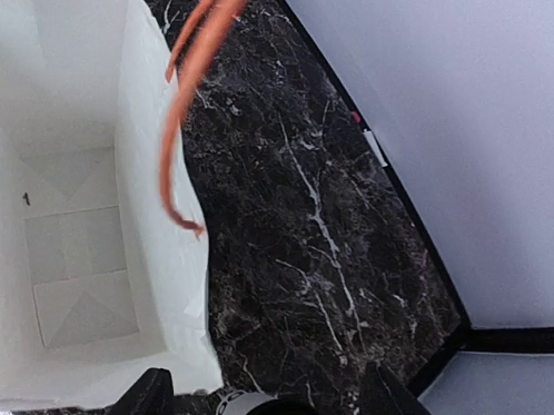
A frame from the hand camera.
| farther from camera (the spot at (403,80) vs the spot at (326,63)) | the spot at (326,63) |
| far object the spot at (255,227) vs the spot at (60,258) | the spot at (255,227) |
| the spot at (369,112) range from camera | 56 centimeters |
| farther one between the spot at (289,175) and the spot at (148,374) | the spot at (289,175) |
